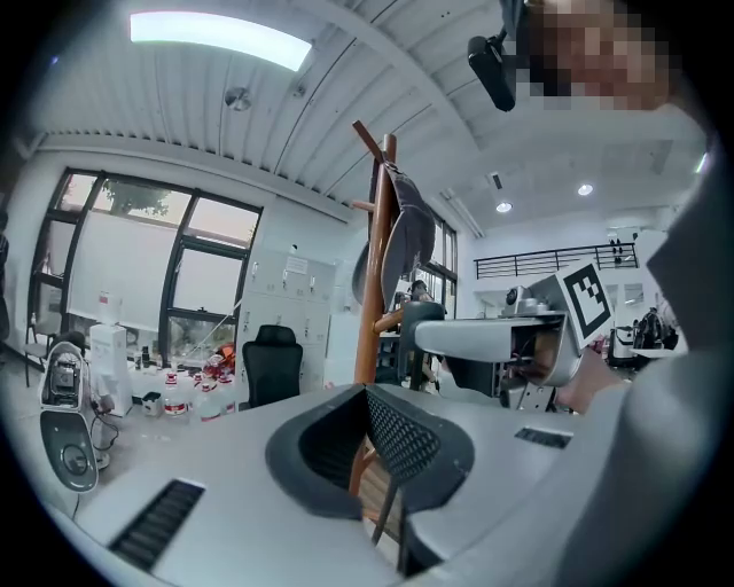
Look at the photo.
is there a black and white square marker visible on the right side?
Yes, there is
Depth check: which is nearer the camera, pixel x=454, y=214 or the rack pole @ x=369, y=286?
rack pole @ x=369, y=286
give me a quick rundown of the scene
Wide fisheye view of a bright indoor workspace with a white ceiling and dark-framed windows on the left. A wooden stand with hat-like items hanging on it is in the middle, with large bottles and pale lockers behind it to the left. Grey and black gripper parts fill the foreground, and someone with a pixelated face is at the top right.
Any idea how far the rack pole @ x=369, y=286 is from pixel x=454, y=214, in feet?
19.7
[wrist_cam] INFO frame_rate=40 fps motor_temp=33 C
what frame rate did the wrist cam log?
The wrist cam logged a frame rate of 40 fps.
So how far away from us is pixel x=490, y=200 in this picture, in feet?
13.4
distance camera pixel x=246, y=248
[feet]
6.4
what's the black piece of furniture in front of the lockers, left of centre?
An office chair
